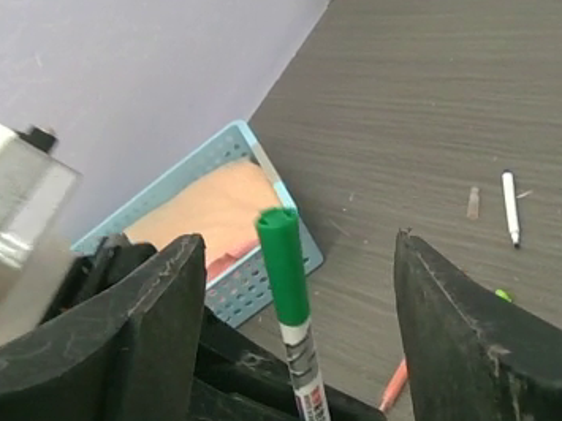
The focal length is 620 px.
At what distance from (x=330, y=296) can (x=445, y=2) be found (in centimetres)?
43.4

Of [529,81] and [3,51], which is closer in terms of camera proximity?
[529,81]

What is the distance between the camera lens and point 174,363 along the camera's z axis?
0.374ft

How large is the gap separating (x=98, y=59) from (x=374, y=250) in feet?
1.396

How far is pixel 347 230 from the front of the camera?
668 millimetres

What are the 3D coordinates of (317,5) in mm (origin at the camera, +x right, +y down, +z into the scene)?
(61, -340, 1008)

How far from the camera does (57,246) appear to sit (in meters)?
0.220

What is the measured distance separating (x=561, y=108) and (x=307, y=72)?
376mm

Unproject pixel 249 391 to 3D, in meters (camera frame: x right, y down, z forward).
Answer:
(-0.012, 0.068, 0.239)

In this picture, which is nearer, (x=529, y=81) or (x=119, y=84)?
(x=529, y=81)

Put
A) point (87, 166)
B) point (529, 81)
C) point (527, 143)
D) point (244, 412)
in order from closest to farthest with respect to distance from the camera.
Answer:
point (244, 412) < point (527, 143) < point (529, 81) < point (87, 166)

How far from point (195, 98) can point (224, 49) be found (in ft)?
0.284

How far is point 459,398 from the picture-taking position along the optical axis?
0.272 feet

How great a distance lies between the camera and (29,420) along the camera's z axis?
0.057m

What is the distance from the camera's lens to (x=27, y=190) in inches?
6.78

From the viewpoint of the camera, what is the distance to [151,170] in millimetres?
869

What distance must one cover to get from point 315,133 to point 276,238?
0.623 m

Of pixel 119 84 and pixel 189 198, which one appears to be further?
pixel 119 84

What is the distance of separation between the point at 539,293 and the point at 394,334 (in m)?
0.131

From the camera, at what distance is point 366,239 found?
647 millimetres

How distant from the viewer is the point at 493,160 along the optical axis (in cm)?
61.5

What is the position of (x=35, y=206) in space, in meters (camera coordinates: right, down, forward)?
(-0.067, -0.001, 0.172)

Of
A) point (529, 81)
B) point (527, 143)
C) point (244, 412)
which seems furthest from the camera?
point (529, 81)
